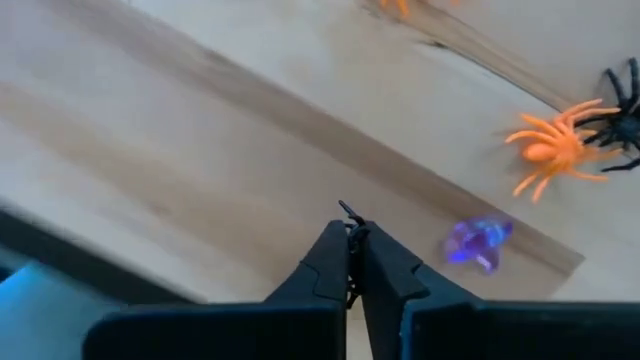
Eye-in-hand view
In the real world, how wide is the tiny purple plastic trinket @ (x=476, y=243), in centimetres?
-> 2.0 cm
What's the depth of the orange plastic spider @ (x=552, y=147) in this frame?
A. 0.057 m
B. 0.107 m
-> B.
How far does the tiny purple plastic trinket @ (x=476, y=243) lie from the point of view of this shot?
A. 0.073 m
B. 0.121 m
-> B.
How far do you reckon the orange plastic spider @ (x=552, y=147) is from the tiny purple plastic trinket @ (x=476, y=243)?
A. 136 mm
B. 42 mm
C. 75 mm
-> B.
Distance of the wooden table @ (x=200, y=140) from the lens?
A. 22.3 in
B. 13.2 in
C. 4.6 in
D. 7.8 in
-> C.
